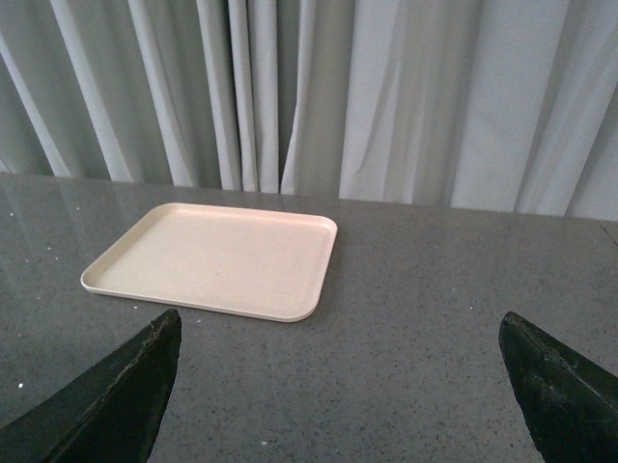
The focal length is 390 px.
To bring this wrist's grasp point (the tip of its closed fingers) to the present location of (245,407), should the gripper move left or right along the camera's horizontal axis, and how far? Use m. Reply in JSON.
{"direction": "left", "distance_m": 0.065}

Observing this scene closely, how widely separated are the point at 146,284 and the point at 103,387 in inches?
17.92

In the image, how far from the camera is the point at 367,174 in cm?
64.2

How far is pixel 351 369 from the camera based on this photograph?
377mm

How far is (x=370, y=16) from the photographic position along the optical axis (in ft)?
1.579

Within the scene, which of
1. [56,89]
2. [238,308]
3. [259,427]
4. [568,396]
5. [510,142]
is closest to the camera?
[568,396]

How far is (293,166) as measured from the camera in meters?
0.663

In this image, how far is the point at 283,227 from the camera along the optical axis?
0.609 metres

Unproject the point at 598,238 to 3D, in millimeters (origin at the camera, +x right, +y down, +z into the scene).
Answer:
(434, 4, 572)

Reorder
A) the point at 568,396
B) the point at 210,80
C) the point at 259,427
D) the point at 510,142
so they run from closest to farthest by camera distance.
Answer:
the point at 568,396, the point at 259,427, the point at 510,142, the point at 210,80

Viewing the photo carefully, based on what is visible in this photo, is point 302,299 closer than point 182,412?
No

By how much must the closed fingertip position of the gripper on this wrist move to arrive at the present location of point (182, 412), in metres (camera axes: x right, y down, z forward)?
(-0.121, 0.135, 0.241)

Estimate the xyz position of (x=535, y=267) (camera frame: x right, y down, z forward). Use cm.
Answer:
(30.4, 4.3, 51.4)

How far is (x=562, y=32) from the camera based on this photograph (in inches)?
18.48

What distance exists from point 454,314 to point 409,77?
0.327m

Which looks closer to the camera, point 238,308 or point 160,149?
point 238,308

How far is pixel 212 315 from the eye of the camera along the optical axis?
0.443m

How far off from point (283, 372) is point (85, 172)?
680 mm

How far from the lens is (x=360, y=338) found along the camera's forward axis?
41.1cm

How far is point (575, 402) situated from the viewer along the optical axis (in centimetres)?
7.4

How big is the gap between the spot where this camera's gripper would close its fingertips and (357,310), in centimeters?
35.6

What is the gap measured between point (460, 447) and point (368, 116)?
43.3cm

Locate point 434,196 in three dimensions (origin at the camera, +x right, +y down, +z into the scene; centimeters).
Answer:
(21.7, -6.9, 66.8)

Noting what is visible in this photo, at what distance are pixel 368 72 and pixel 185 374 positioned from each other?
438mm

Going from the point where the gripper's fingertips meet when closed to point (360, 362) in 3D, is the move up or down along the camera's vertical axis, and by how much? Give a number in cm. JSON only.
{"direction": "down", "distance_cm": 10.4}

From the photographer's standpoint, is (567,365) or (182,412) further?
(182,412)

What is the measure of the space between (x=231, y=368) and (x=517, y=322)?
0.333 m
